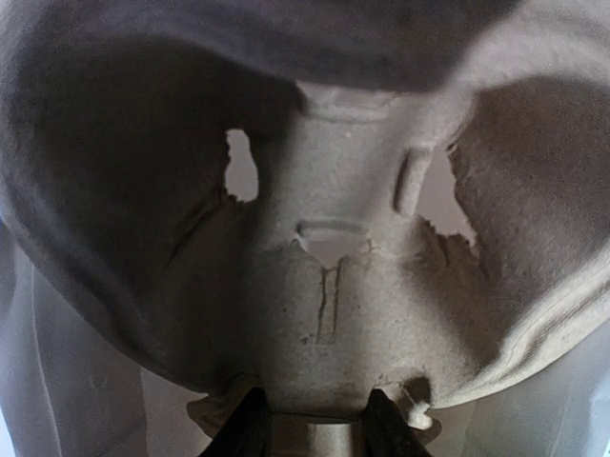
Input: Estimate depth: the surface at (x=252, y=415). In centimeters, please.
Output: Approximately 8 centimetres.
Input: In this photo, does the surface at (x=526, y=192) lie less than 3 centimetres from the point the shot was taken from?
Output: No.
Input: Is the surface at (x=529, y=175) more than 13 centimetres from where the picture was taken?
Output: No.
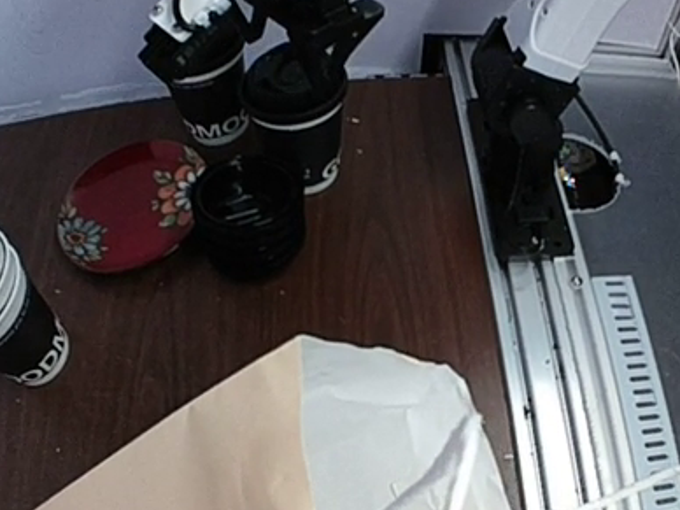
Input: Estimate depth: the surface at (x=323, y=211). In centimeters, please.
Output: Approximately 53 centimetres.
Input: In this photo, does the surface at (x=314, y=46) lie less than 60 centimetres from the point the shot was taken from?
Output: Yes.
Input: Is the surface at (x=377, y=163) more than 100 centimetres from where the picture was taken?
Output: No.
